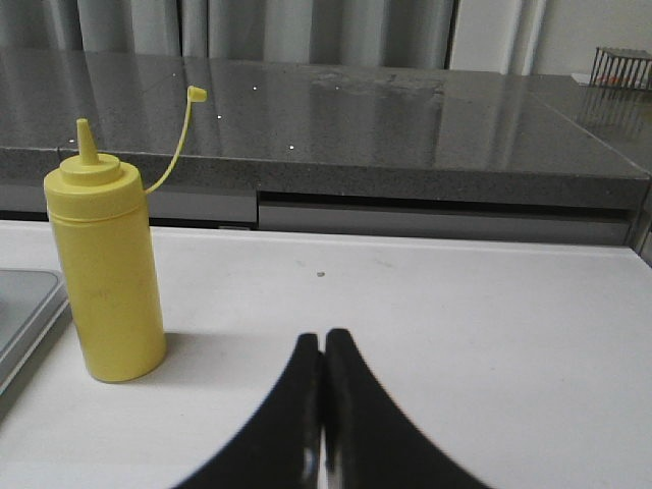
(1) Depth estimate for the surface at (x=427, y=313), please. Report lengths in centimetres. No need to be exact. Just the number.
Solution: 49
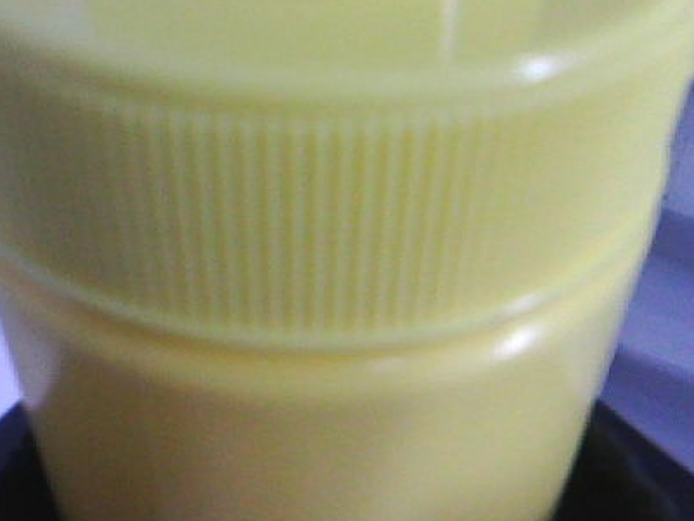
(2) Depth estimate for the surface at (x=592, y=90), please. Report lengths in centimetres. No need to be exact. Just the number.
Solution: 6
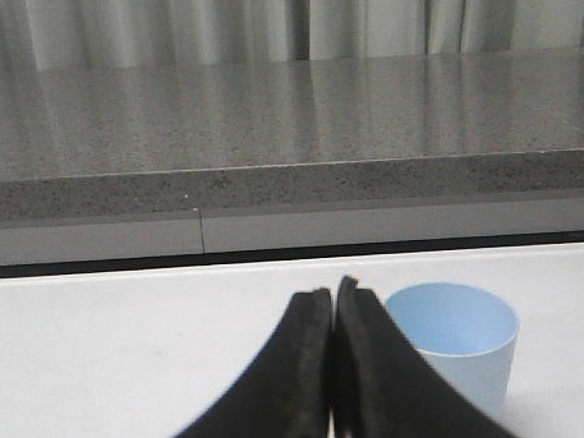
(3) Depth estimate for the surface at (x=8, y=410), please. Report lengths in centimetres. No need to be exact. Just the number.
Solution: 43
